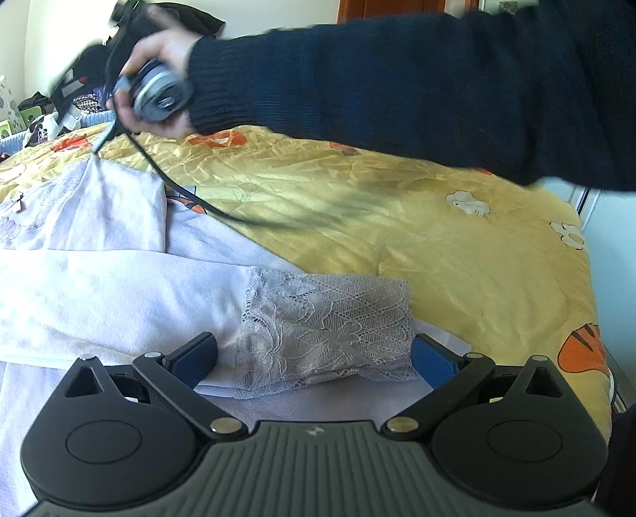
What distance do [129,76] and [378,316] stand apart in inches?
11.10

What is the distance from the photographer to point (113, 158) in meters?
0.335

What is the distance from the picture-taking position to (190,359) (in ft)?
0.353

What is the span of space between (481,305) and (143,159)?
40.4 cm

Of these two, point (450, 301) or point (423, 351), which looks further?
point (450, 301)

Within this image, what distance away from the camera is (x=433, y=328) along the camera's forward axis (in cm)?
17.2

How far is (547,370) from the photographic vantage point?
7.2 cm

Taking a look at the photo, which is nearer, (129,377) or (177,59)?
(129,377)

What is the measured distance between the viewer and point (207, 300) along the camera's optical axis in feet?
0.533

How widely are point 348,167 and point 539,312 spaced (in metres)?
0.283

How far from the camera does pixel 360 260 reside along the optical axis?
0.219 m

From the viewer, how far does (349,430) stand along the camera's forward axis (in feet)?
0.189

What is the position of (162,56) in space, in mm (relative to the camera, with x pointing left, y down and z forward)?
(128, -169, 183)

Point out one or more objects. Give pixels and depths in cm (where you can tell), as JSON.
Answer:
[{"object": "yellow bedspread", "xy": [419, 239], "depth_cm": 25.3}, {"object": "lace cuff", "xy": [323, 323]}]

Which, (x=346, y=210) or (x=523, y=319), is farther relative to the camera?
(x=346, y=210)

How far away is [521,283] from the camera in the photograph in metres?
0.229

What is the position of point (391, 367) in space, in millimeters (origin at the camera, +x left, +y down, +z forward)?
(-37, 55, 143)

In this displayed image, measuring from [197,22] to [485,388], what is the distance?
6.757 ft
